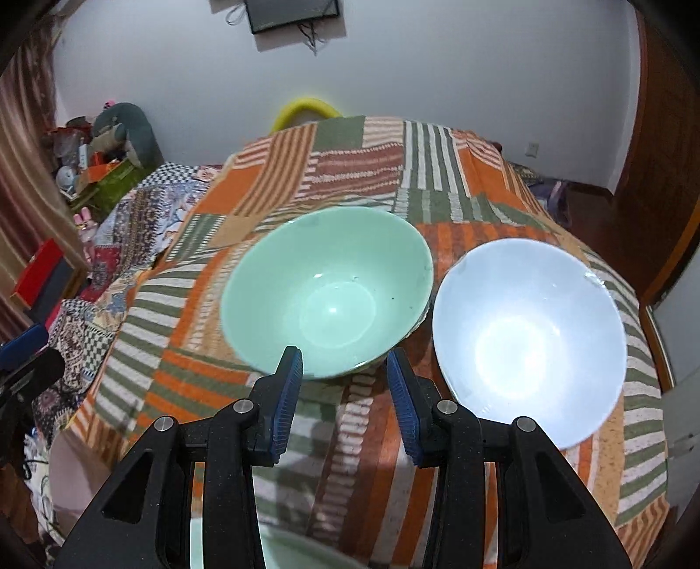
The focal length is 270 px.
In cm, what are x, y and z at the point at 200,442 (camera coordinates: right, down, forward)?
(-4.2, 4.5, 6.3)

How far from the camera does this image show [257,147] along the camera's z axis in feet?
1.945

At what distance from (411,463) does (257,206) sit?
0.485 m

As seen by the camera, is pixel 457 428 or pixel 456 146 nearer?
pixel 457 428

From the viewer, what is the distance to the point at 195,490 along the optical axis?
0.438 ft

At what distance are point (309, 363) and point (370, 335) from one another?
1.83 inches

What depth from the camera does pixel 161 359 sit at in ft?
0.737

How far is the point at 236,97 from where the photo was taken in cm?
103.0

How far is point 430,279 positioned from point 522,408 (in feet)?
0.358

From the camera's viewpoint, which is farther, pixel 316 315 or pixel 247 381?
pixel 316 315

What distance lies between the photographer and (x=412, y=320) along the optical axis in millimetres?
140

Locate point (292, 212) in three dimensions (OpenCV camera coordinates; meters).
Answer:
(-0.075, -0.119, 0.393)

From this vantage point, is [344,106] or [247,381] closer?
[247,381]

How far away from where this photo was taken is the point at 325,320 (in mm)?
207

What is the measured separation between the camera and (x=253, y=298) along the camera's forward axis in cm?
19.6

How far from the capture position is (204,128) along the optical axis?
1.142m

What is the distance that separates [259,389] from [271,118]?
143.1cm

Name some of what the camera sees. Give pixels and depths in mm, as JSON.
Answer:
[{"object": "mint-green bowl", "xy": [328, 293], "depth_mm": 221}, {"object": "white bowl", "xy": [529, 337], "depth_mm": 166}]
